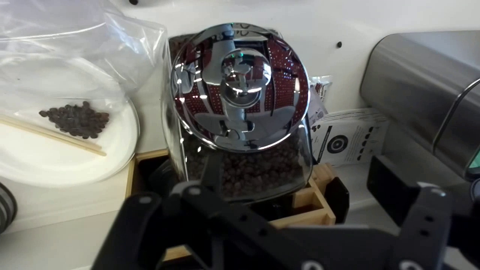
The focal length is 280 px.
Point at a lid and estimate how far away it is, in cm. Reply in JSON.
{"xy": [240, 92], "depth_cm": 22.9}
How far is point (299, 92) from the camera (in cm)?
25.0
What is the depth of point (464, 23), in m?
0.451
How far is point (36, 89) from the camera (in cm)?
35.0
